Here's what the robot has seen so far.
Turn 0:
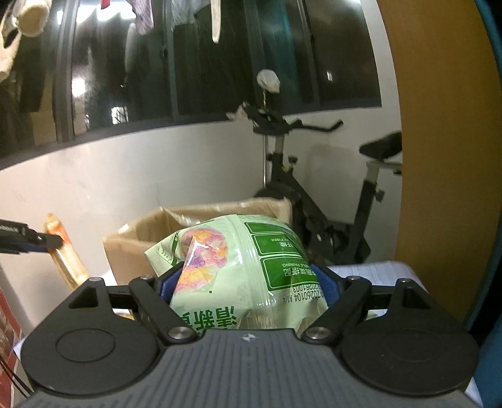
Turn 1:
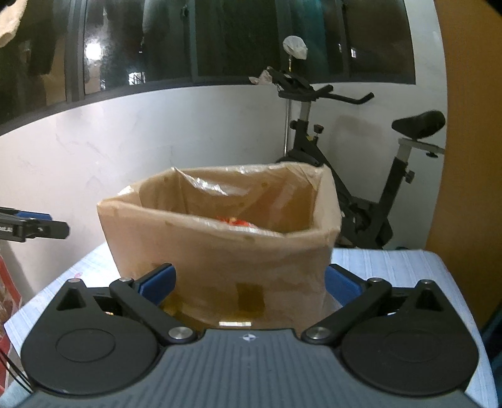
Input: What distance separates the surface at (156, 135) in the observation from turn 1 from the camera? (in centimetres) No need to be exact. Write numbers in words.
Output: one hundred thirteen centimetres
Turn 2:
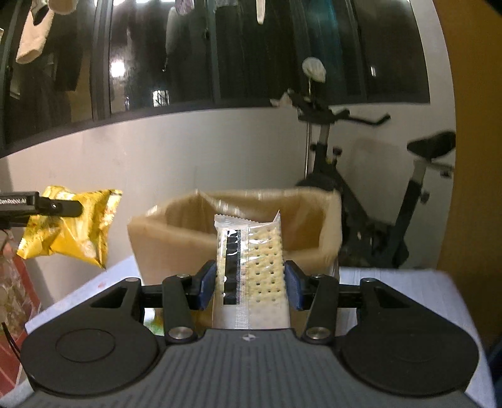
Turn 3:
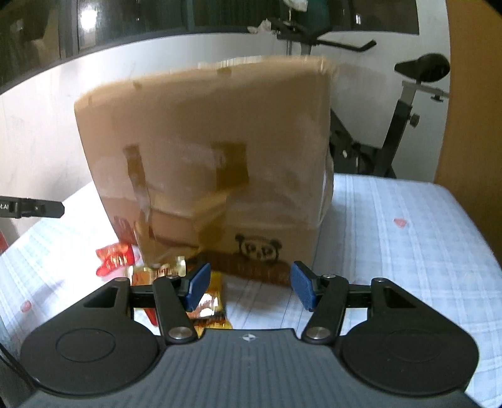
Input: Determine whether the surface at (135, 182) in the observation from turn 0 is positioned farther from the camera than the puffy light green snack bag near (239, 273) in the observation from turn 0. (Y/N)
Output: Y
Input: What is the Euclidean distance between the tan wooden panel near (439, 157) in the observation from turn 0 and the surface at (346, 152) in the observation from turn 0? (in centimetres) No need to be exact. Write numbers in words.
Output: eighty-four centimetres
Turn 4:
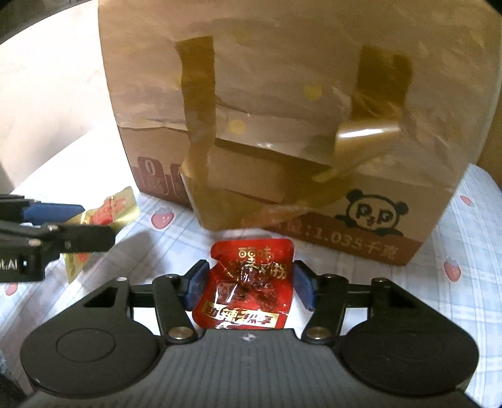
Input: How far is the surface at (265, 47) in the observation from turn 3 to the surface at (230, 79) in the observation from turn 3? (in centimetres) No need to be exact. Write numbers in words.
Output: one hundred forty-eight centimetres
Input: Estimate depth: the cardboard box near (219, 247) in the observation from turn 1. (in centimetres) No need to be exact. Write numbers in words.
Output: twenty-one centimetres
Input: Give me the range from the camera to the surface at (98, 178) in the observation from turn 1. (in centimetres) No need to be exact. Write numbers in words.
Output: one hundred two centimetres
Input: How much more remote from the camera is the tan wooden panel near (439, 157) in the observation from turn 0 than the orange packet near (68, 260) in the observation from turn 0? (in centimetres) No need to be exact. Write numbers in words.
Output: eighteen centimetres
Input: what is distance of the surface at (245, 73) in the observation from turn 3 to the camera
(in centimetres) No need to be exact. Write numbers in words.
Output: fourteen centimetres
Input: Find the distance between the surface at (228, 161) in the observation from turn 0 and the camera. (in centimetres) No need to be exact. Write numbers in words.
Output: one hundred fifty-six centimetres
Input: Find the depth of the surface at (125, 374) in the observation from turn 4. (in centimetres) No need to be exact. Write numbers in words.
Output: four centimetres
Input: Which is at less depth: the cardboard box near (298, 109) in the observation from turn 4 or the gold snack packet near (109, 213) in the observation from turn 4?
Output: the cardboard box
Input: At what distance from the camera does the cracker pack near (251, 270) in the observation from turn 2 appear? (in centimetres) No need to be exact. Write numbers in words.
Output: thirteen centimetres
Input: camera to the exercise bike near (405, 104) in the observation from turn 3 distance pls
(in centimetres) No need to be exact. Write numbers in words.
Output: sixty-nine centimetres
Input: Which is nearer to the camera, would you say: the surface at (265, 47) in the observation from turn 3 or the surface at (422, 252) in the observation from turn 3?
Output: the surface at (422, 252) in the observation from turn 3
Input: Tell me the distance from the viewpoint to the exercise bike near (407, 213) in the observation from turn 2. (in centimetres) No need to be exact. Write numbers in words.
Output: eighty-five centimetres
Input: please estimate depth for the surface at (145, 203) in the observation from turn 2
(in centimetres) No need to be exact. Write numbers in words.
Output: one hundred twenty centimetres
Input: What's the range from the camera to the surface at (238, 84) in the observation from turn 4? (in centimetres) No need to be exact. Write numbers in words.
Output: thirteen centimetres
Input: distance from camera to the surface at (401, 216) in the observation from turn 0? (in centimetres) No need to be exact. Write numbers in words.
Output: fifty-seven centimetres
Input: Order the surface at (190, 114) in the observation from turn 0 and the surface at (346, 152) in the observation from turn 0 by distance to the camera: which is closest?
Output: the surface at (346, 152) in the observation from turn 0
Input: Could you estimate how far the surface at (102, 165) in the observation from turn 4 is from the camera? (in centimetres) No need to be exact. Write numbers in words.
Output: thirty-three centimetres
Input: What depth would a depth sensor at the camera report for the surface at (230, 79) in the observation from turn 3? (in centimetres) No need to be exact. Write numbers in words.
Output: fifteen centimetres
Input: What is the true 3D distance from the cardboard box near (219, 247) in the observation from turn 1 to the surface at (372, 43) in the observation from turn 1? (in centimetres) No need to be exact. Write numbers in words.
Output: one hundred forty-five centimetres
